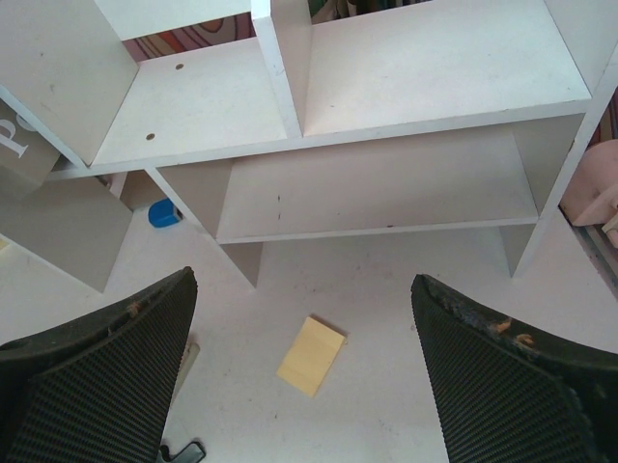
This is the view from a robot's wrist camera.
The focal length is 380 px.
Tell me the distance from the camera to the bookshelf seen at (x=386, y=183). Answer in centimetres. 39.0 cm
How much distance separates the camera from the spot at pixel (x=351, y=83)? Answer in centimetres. 29.0 cm
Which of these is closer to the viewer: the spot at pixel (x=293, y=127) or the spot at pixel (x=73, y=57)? The spot at pixel (x=293, y=127)
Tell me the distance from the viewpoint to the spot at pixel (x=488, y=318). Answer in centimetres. 9.7 cm
